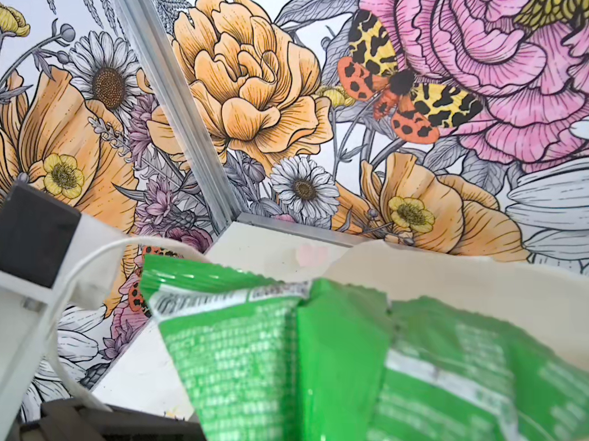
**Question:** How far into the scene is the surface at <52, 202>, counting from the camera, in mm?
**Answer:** The surface at <52, 202> sits about 118 mm away.

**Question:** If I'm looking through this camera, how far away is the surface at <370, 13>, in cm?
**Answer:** It's 42.5 cm away.

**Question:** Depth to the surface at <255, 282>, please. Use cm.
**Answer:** It's roughly 8.8 cm from the lens.

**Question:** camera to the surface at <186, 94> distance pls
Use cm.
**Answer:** Somewhere near 62.9 cm.

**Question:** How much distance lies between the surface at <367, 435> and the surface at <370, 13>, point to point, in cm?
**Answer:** Around 43.0 cm.

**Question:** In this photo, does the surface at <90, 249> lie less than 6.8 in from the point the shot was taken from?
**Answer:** Yes

